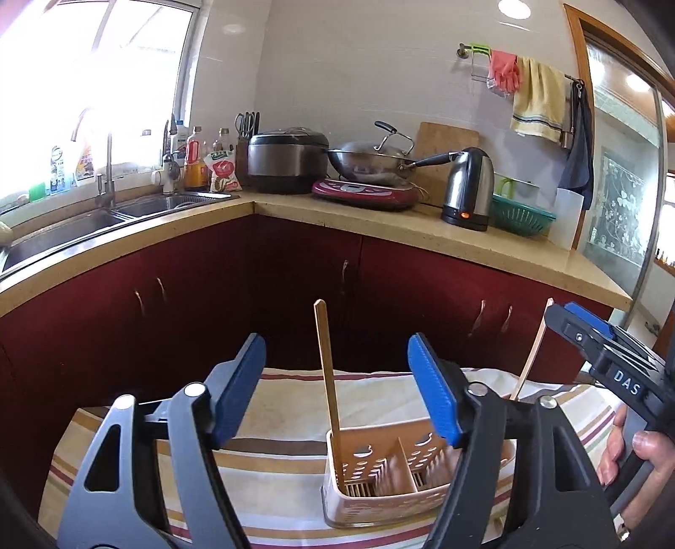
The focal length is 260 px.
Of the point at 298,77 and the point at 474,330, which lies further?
the point at 298,77

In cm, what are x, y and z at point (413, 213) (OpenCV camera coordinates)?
(22.3, -17.4, 73.5)

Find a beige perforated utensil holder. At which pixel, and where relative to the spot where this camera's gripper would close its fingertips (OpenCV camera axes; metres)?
[400, 477], offset (0.053, 0.137, 0.033)

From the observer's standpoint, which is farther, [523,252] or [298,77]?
[298,77]

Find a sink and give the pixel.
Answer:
(63, 232)

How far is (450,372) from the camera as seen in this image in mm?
84

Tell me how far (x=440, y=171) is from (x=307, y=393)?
0.925 m

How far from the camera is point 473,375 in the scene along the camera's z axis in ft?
1.403

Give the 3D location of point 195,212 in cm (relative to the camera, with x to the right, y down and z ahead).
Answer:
(-34.9, -14.7, 56.0)

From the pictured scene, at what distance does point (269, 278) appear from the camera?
80.7 centimetres

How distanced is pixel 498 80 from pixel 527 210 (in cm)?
52.3

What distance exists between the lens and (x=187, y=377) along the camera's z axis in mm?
605

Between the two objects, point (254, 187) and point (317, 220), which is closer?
point (317, 220)

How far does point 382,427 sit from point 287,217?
61.7 centimetres

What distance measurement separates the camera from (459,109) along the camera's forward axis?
0.841 metres

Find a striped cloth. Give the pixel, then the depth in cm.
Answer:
(274,405), 34.3 cm

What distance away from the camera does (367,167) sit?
75.0 cm

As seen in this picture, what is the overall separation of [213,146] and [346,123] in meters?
0.611

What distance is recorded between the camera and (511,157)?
2.670 feet

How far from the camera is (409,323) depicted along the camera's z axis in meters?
0.641
